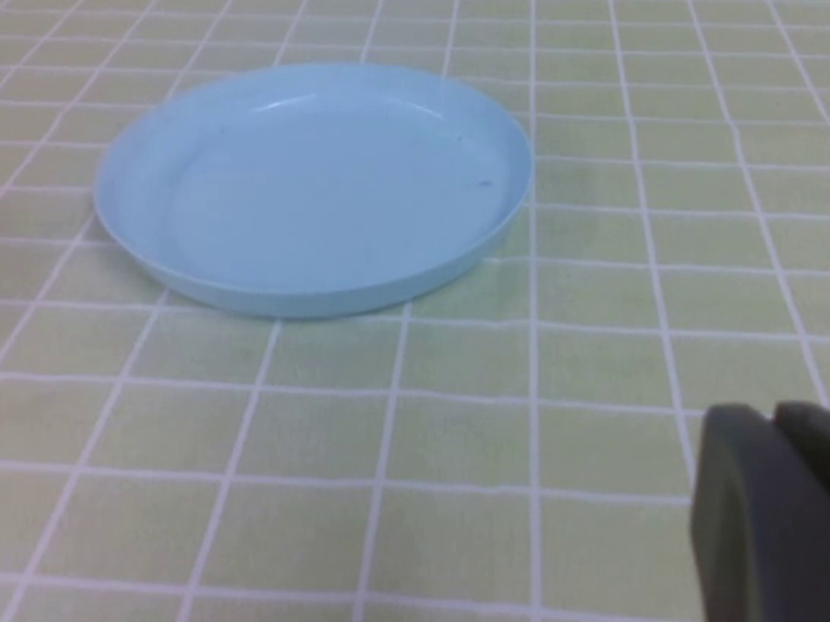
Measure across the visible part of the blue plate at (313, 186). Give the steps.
Actual span ~ 18.8 cm
Edge pixels: (95, 191), (528, 191)
Span in pixels = 528 - 95 = 433 px
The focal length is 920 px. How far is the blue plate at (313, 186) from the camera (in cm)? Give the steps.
Distance = focal length * actual span / span in pixels = 920 * 18.8 / 433 = 39.9 cm
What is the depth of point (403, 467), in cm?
30.3
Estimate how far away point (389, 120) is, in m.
0.478
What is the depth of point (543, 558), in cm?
27.6
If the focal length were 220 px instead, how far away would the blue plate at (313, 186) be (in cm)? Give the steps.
Distance = focal length * actual span / span in pixels = 220 * 18.8 / 433 = 9.6 cm
